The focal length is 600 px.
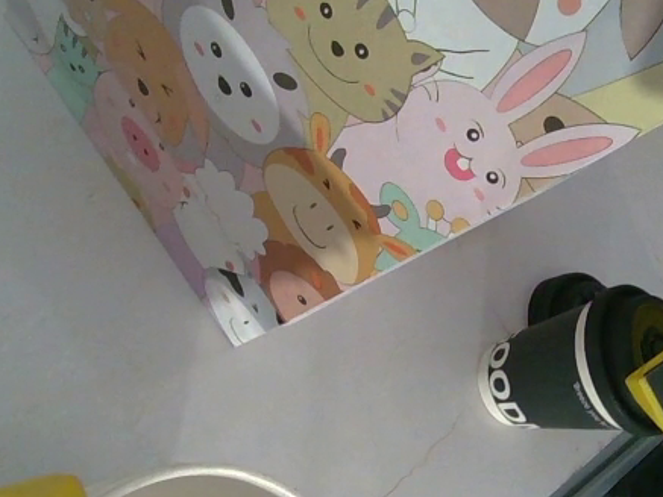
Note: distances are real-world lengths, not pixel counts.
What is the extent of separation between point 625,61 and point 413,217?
80 mm

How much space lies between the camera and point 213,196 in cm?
26.1

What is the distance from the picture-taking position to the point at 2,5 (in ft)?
1.055

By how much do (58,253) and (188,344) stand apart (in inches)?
2.99

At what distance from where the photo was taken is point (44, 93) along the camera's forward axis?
31.8 cm

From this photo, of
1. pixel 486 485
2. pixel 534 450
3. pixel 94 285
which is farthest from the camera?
pixel 534 450

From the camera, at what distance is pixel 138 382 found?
294 millimetres

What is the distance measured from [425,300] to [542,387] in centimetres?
9.6

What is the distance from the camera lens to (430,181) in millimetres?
174

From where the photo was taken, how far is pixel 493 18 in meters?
0.136

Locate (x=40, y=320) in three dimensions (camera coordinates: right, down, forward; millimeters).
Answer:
(-133, 33, 282)

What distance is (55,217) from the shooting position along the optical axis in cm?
30.0

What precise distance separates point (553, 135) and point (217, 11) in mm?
116

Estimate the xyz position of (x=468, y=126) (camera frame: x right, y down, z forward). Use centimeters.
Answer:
(3.6, -3.2, 15.6)

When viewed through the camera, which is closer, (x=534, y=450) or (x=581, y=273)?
(x=534, y=450)

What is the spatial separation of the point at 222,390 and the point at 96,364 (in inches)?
2.47

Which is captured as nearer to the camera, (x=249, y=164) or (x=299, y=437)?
(x=249, y=164)

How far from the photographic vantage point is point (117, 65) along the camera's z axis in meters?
0.262

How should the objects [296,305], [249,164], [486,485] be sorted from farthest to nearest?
[486,485]
[296,305]
[249,164]

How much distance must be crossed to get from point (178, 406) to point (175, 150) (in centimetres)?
12.6

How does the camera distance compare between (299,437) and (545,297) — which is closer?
(299,437)

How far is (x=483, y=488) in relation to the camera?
377 mm

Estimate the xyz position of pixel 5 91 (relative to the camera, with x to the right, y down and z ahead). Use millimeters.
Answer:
(-159, -77, 308)
